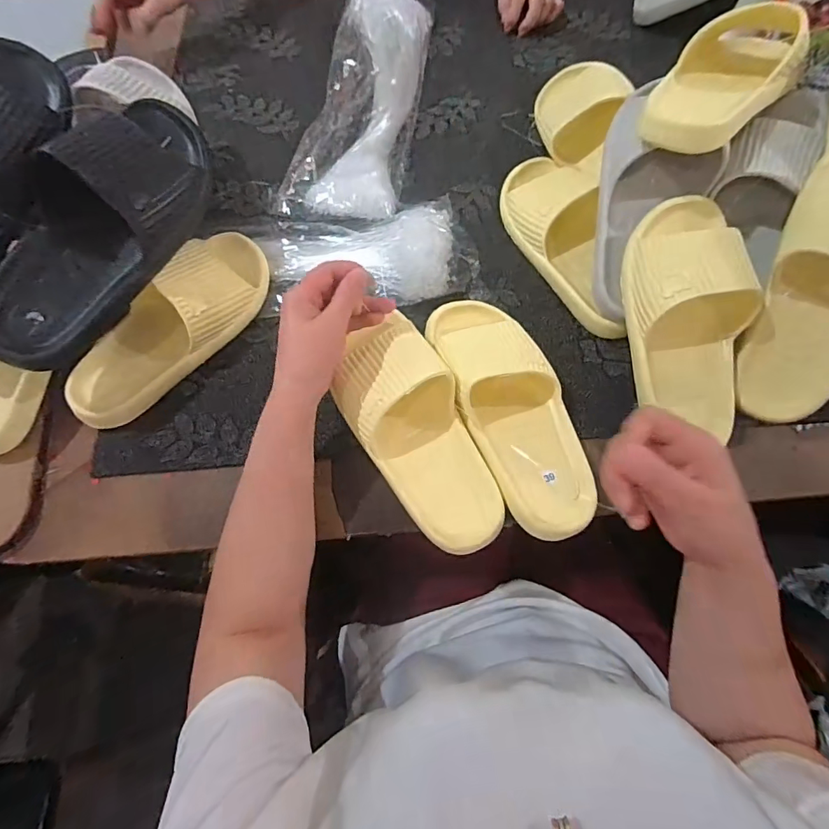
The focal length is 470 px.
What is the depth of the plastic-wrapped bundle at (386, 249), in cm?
53.8
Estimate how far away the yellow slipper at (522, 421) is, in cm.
45.6
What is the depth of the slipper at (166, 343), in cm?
49.1
